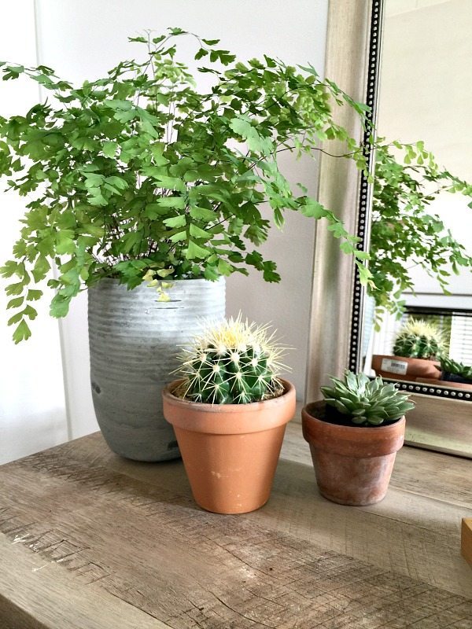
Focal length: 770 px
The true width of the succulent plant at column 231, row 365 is 3.6 in.
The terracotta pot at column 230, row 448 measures 3.9 in across.
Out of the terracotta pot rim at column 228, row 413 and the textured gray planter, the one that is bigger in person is the textured gray planter.
